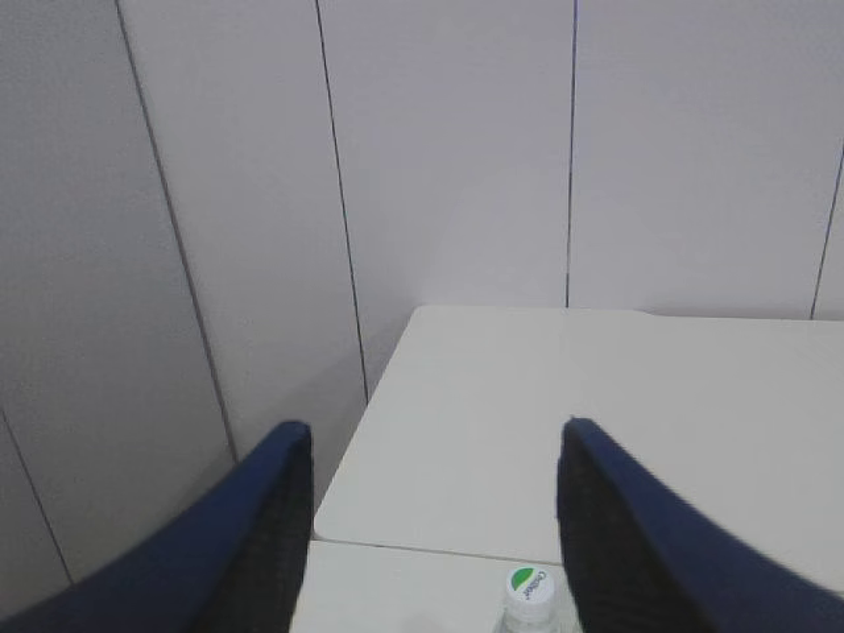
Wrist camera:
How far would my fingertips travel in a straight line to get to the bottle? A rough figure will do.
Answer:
about 34 centimeters
